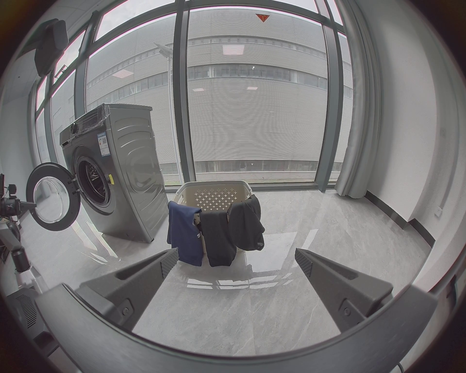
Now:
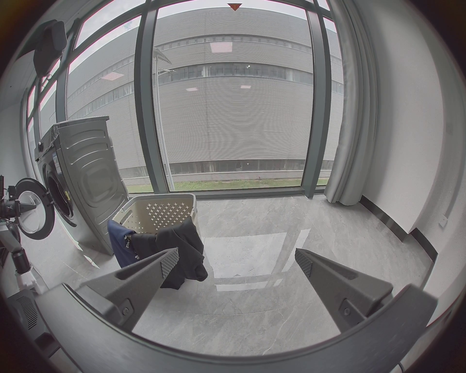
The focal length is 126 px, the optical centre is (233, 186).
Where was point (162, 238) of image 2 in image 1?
[235, 213]
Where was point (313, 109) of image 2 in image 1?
[327, 114]
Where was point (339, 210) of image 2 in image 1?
[348, 202]
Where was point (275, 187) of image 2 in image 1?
[293, 182]
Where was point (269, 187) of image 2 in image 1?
[287, 181]
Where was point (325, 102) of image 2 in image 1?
[338, 109]
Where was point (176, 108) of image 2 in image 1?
[211, 107]
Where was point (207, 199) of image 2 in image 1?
hidden
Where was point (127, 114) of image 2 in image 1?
[160, 109]
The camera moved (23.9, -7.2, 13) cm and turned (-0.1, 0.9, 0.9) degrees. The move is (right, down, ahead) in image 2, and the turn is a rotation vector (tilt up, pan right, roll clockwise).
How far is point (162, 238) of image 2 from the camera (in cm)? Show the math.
Same point in image 1: (235, 213)
Lens distortion: too large to triangulate
Estimated depth ~ 36.8 cm
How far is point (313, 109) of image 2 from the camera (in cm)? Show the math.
Same point in image 1: (327, 114)
Lens distortion: too large to triangulate
Estimated depth ~ 91.9 cm
